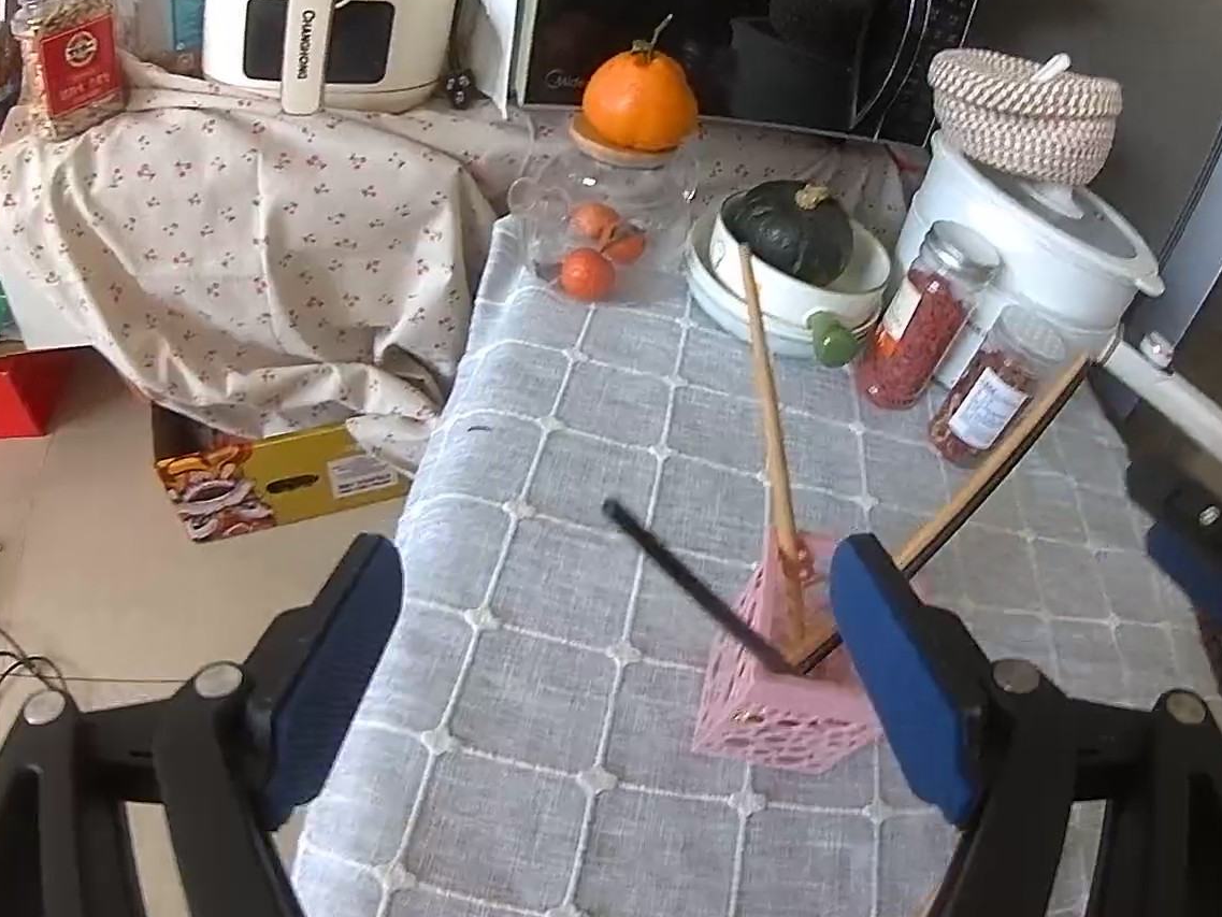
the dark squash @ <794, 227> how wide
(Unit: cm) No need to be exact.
10 cm
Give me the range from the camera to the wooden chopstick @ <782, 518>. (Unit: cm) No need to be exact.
25 cm
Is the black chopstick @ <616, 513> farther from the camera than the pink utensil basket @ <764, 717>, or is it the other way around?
the black chopstick
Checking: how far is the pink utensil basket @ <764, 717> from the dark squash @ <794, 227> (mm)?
354 mm
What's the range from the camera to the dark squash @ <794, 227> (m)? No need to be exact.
0.48 m
